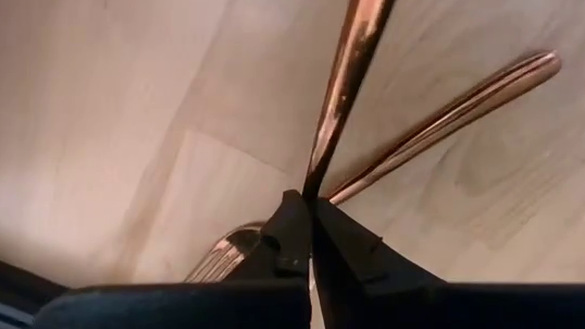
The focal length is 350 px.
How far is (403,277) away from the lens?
61 mm

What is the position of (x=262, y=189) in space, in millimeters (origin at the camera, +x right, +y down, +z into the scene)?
(-13, 11, 157)

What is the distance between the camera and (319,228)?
0.086 meters

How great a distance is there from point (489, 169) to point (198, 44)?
12.7cm

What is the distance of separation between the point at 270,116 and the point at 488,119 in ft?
0.279

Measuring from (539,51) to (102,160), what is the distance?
18.0 centimetres

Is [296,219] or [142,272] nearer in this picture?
[296,219]

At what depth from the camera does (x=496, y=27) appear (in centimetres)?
12.3

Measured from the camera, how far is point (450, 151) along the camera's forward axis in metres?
0.144

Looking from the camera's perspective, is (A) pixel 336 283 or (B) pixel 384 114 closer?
(A) pixel 336 283

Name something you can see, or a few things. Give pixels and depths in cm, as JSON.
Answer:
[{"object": "copper handle", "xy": [348, 65], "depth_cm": 13.1}]

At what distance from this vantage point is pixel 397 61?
130mm

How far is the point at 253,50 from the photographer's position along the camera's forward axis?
13.1 centimetres

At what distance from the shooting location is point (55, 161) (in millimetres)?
156

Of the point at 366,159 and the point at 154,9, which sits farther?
the point at 366,159

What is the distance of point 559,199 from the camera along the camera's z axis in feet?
0.497

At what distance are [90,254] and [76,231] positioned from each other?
0.015m

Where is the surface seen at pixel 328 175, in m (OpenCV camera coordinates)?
(0.015, 0.005, 0.152)
